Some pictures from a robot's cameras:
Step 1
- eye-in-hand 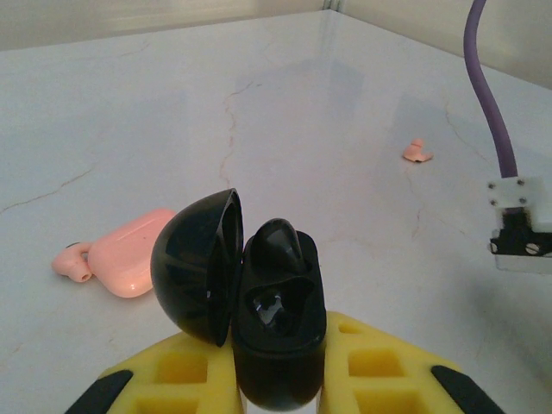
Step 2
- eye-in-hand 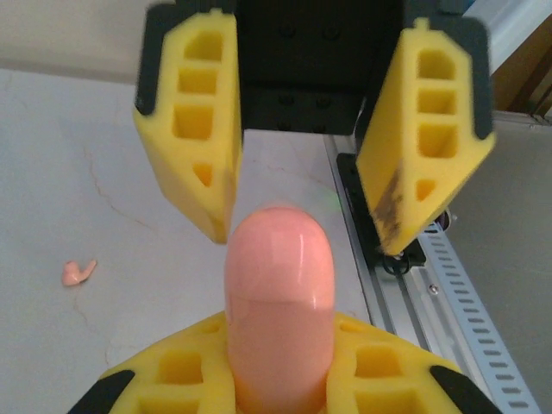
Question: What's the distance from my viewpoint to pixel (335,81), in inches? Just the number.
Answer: 5

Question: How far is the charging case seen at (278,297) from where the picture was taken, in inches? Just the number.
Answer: 2

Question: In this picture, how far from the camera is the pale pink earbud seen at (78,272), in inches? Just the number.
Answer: 12

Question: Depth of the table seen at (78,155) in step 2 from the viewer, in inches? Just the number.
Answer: 17

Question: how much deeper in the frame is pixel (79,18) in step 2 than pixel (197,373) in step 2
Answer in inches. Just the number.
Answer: 19

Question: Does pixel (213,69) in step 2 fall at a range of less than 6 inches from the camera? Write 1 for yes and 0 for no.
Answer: 1

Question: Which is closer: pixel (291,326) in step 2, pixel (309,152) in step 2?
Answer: pixel (291,326) in step 2

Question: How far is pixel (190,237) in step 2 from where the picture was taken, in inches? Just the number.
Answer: 14

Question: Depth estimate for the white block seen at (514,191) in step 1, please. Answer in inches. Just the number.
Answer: 7

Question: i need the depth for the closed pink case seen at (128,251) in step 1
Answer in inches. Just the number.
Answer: 7

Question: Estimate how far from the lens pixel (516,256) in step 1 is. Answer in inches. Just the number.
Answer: 7

